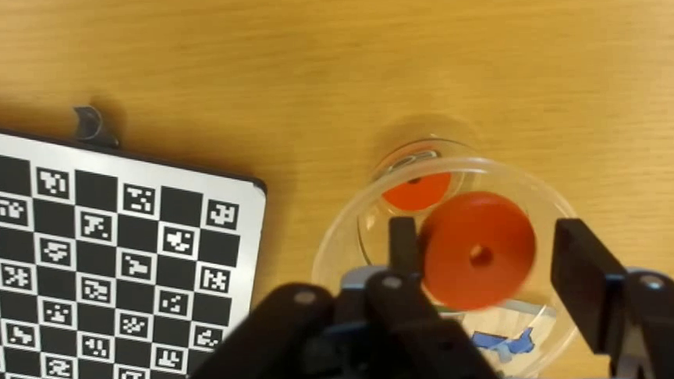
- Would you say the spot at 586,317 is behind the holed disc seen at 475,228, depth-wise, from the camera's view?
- No
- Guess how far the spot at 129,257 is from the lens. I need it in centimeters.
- Roughly 30.2 centimeters
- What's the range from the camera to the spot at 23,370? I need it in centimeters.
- Roughly 34.3 centimeters
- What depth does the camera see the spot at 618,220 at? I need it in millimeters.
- Roughly 297 millimeters
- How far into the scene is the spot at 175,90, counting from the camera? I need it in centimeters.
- Roughly 28.3 centimeters
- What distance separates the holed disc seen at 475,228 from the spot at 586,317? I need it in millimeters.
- Roughly 40 millimeters
